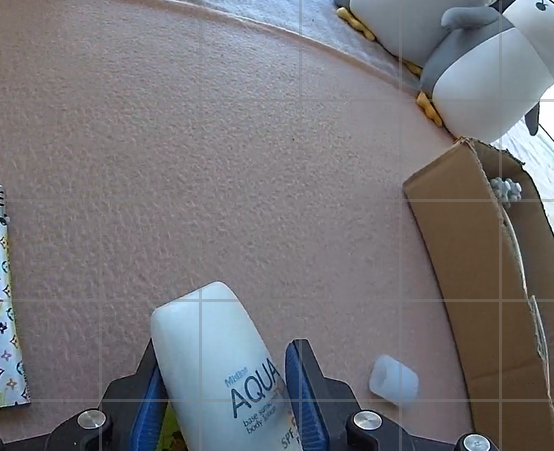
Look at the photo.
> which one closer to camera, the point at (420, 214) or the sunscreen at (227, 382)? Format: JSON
{"answer": "sunscreen at (227, 382)"}
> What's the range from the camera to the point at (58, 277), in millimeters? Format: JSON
{"answer_mm": 119}
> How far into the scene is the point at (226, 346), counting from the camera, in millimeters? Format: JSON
{"answer_mm": 100}
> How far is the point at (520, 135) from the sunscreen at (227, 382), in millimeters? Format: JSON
{"answer_mm": 937}
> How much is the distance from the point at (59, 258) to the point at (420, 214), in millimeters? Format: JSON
{"answer_mm": 228}
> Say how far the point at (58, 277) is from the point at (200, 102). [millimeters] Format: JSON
{"answer_mm": 122}
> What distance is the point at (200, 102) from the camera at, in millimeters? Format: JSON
{"answer_mm": 197}
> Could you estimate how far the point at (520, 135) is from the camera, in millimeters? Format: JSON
{"answer_mm": 755}
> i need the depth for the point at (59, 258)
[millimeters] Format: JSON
{"answer_mm": 122}
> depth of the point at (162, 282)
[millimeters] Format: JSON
{"answer_mm": 142}
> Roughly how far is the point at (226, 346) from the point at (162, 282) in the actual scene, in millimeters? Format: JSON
{"answer_mm": 53}
